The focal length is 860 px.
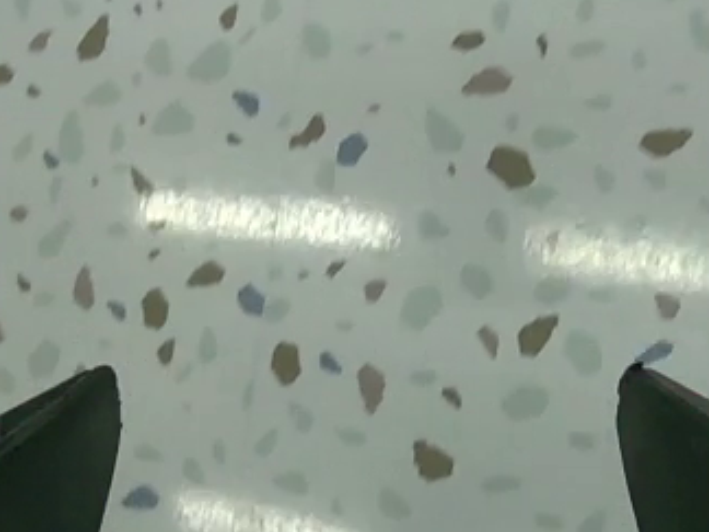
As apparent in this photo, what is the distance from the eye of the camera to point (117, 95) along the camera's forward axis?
16.63 inches

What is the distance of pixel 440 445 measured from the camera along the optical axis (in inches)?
14.13

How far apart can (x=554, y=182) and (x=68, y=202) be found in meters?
0.234

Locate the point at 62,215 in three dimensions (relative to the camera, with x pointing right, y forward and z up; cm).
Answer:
(-14.4, 42.7, 2.5)

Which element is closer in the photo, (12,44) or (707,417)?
(707,417)

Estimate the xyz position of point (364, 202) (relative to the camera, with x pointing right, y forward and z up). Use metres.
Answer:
(0.004, 0.378, 0.028)

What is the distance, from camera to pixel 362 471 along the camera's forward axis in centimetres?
36.8

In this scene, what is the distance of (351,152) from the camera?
0.382 m

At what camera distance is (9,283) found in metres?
0.433

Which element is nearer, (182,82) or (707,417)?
(707,417)

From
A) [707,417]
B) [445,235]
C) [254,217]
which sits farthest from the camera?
[254,217]

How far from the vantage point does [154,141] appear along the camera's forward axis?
41.4cm

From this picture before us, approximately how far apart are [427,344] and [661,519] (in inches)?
9.42

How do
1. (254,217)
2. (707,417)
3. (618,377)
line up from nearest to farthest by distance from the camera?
1. (707,417)
2. (618,377)
3. (254,217)

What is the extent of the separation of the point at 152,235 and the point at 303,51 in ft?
0.365

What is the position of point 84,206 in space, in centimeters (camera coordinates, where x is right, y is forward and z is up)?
(-13.2, 42.3, 2.9)

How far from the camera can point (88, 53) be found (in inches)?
16.91

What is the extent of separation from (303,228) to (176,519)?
0.478ft

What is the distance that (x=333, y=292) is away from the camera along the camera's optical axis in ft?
1.244

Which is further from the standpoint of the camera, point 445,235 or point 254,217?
point 254,217

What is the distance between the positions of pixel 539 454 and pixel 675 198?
11.6 centimetres

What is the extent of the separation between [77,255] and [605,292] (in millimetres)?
249

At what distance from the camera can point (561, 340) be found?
0.347 metres
